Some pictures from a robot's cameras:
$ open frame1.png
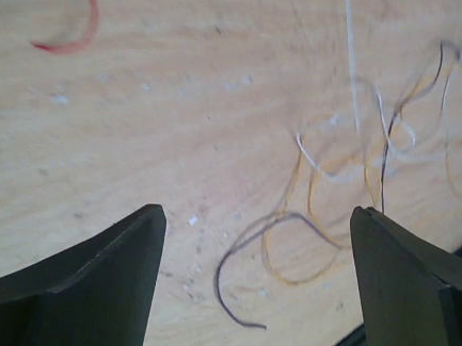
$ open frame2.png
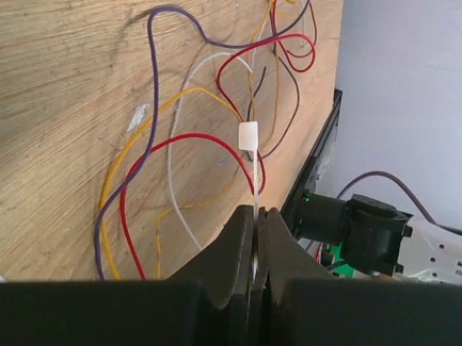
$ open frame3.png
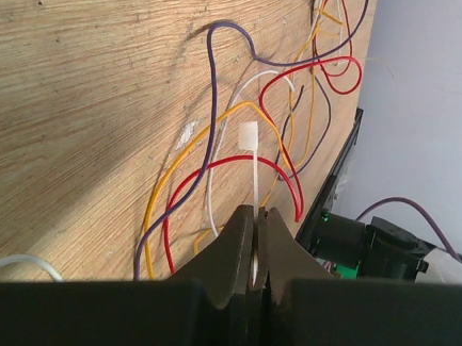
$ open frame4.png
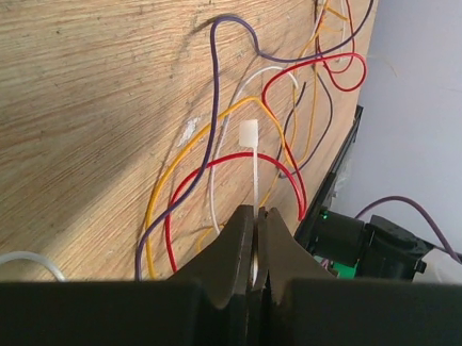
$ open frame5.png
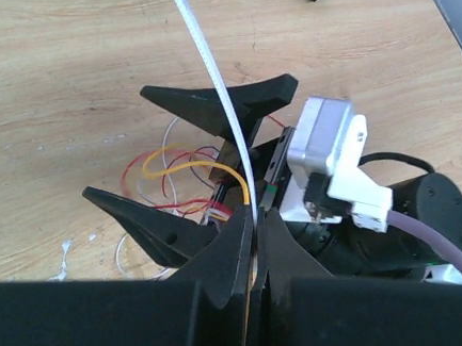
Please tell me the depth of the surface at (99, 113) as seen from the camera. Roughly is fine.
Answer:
~45 cm
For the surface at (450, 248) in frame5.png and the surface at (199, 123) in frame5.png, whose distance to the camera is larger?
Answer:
The surface at (199, 123) in frame5.png
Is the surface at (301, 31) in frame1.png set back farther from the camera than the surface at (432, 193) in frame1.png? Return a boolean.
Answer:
False
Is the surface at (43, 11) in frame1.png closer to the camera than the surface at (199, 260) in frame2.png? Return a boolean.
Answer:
False
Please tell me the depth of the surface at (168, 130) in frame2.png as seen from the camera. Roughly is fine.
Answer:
~22 cm
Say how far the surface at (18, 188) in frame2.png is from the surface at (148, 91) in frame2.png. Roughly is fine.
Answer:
~8 cm
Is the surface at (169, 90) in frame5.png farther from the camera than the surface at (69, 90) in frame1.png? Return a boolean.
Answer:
True
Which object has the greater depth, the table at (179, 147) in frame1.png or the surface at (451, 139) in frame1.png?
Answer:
The surface at (451, 139) in frame1.png
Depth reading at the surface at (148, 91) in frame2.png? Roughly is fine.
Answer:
~20 cm
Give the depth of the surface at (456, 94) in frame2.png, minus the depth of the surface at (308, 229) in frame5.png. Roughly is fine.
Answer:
41 cm
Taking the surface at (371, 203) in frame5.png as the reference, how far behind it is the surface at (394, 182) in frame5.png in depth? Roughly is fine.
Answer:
~36 cm
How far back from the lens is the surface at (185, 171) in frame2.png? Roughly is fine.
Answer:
~25 cm
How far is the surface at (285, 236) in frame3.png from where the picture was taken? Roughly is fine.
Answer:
~11 cm
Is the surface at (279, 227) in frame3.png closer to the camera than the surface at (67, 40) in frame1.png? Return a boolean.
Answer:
True
